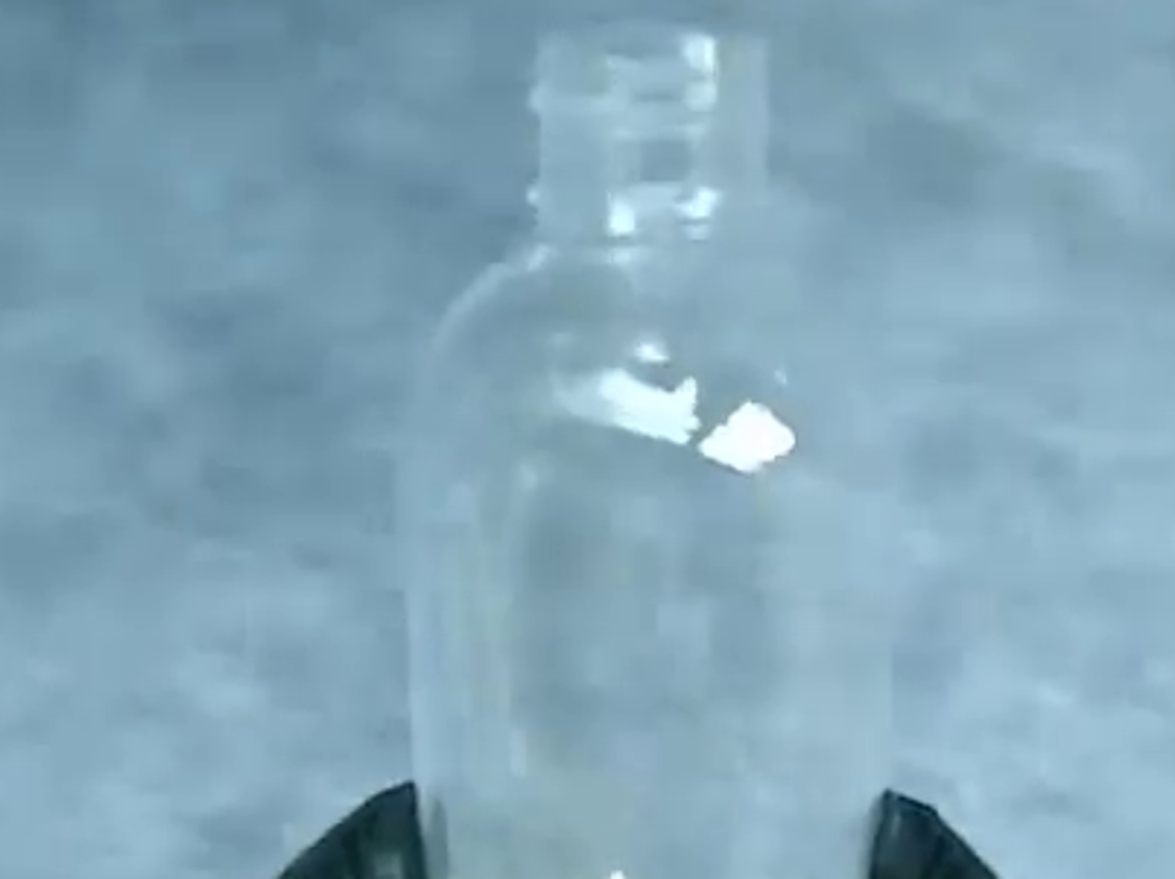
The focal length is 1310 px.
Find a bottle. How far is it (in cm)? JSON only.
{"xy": [647, 646], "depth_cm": 13.7}
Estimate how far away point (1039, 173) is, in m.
0.14
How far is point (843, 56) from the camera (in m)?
0.13
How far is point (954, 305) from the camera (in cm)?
14.0
